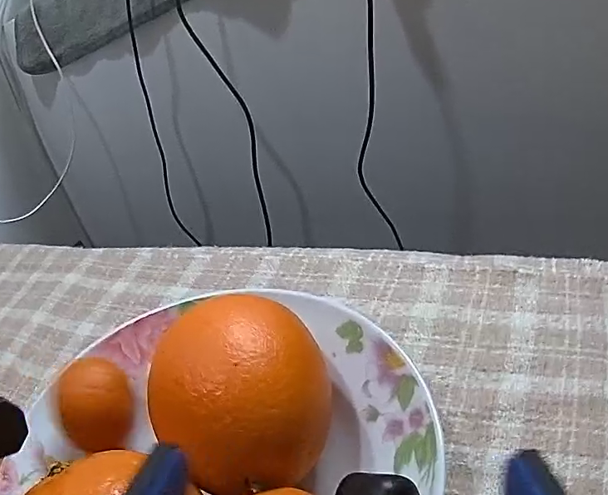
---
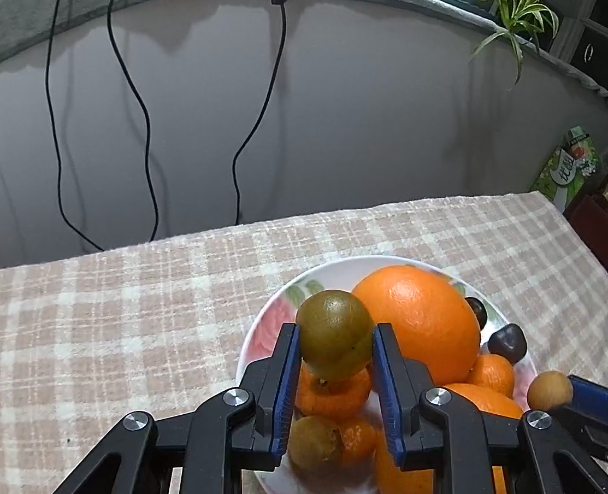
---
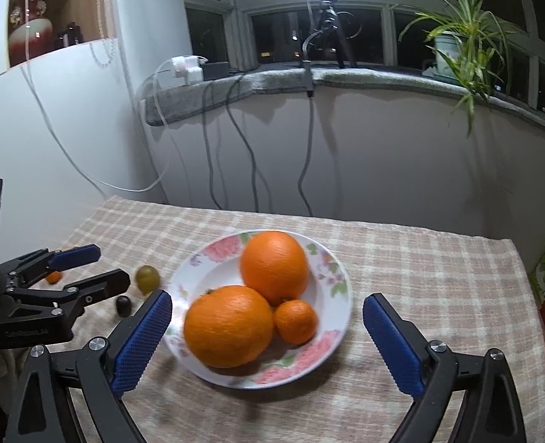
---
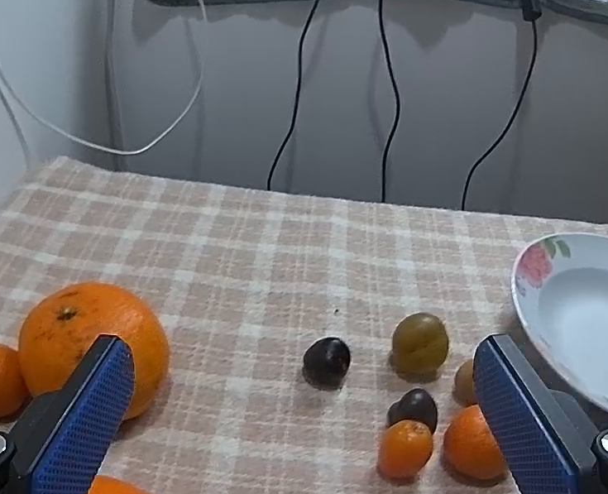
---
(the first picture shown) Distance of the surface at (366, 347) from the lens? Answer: Roughly 19 cm.
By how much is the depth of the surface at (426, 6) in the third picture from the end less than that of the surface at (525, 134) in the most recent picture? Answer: 24 cm.
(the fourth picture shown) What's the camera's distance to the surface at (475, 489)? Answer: Roughly 21 cm.
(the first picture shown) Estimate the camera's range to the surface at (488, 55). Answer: Roughly 36 cm.
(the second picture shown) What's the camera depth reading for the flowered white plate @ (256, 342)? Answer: Roughly 16 cm.
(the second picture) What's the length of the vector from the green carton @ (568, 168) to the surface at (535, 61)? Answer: Roughly 33 cm.
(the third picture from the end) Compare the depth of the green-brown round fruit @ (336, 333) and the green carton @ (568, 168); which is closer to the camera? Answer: The green-brown round fruit.
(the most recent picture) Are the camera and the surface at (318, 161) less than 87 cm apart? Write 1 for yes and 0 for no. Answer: 1
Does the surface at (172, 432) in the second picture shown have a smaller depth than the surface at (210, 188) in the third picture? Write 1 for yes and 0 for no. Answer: 1
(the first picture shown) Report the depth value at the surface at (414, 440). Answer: Roughly 16 cm.
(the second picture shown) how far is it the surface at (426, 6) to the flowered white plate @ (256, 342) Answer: Roughly 42 cm.
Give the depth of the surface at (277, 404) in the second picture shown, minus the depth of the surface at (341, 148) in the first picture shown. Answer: -39 cm.
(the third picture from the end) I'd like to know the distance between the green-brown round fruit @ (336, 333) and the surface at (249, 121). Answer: Roughly 34 cm.
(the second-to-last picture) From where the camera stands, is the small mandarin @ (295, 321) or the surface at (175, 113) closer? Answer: The small mandarin @ (295, 321).
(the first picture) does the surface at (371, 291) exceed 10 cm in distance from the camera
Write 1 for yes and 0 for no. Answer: 1
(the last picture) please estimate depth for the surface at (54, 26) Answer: Roughly 40 cm.
